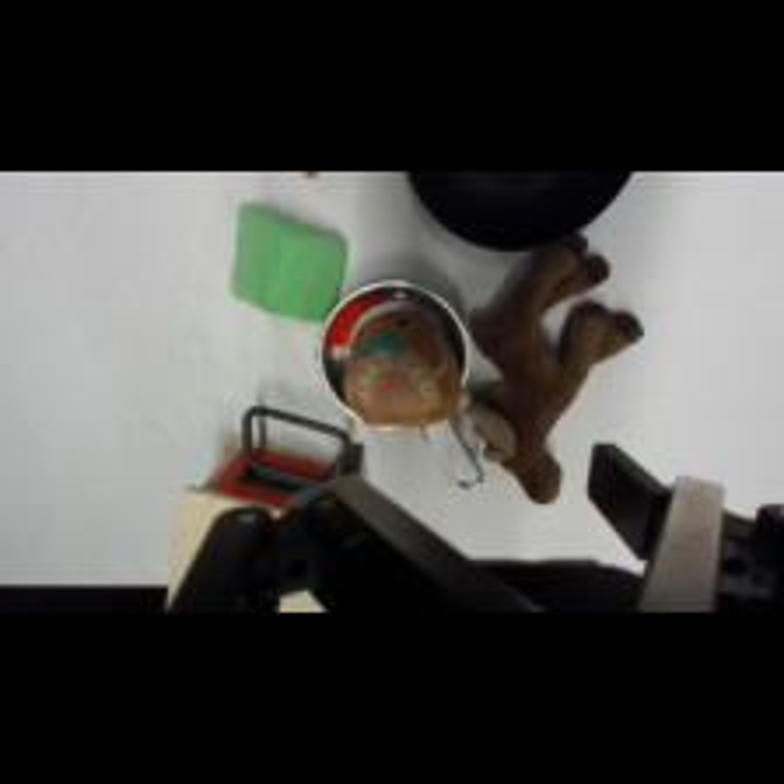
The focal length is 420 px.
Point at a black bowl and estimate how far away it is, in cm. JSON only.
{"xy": [516, 204], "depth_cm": 35.9}
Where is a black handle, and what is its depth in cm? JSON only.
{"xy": [288, 446], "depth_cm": 45.7}
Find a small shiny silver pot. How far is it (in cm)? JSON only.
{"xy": [442, 316], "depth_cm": 37.4}
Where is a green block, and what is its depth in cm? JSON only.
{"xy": [285, 260], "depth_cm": 34.8}
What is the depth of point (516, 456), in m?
0.402
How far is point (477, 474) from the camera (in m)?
0.420
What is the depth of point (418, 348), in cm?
34.0
